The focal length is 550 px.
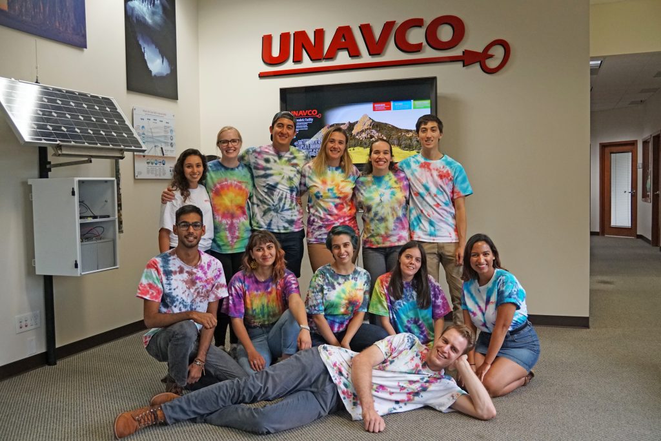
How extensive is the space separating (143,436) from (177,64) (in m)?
3.34

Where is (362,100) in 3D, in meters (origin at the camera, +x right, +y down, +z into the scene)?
(0.27, -1.00, 4.57)

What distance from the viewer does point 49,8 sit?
3.49 m

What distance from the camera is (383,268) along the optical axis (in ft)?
11.2

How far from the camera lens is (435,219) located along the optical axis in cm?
353

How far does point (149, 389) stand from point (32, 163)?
159cm

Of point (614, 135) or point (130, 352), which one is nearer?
point (130, 352)

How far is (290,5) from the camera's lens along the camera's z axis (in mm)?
4828

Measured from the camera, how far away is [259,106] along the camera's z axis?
4.97 m

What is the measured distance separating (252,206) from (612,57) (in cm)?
454

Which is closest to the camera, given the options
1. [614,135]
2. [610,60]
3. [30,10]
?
[30,10]

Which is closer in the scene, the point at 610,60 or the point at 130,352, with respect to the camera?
the point at 130,352

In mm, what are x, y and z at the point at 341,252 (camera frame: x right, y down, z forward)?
(57, 172, 2924)

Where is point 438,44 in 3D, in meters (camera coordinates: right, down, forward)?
(0.88, -1.43, 4.46)

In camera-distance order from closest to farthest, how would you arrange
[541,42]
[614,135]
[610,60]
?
[541,42], [610,60], [614,135]

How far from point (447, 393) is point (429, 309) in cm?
51

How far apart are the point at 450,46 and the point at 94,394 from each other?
3.57 m

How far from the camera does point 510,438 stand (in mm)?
2383

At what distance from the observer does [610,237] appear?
11844 millimetres

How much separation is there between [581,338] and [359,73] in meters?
2.74

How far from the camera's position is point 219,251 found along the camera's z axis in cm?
346

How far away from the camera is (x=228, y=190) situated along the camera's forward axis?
3.44 metres

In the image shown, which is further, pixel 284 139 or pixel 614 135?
pixel 614 135
